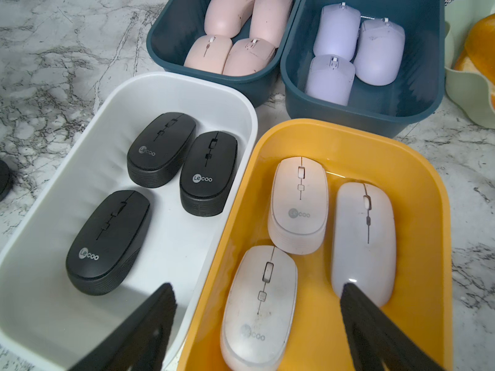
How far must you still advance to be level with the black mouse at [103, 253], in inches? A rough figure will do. 3 inches
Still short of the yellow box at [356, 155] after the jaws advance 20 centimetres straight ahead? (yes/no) no
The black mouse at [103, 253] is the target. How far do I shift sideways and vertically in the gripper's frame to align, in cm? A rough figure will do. left: 15 centimetres, then down: 6 centimetres
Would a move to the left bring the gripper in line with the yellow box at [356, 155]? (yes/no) no
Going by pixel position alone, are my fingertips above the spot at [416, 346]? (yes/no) yes
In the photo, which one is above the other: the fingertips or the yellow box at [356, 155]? the yellow box at [356, 155]
